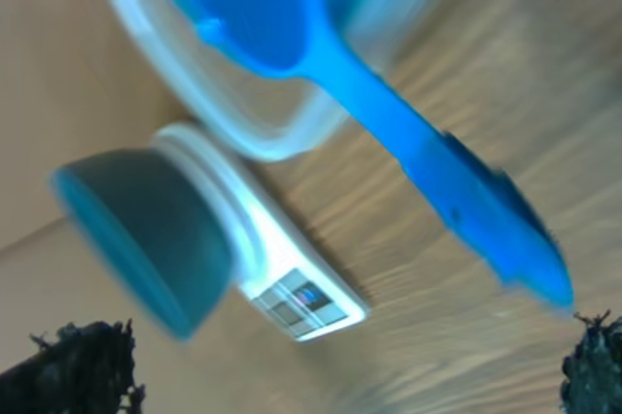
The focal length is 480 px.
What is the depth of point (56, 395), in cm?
7.1
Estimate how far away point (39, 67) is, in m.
0.628
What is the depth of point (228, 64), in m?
0.198
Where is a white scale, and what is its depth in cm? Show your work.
Location: (290, 284)
Opposite edges: (159, 133), (331, 330)
Apparent size = sqrt((331 - 159)^2 + (330 - 133)^2) = 262 px
Physical size ≈ 21.0 cm
Depth = focal length * physical size / apparent size = 480 * 21.0 / 262 = 38.5 cm
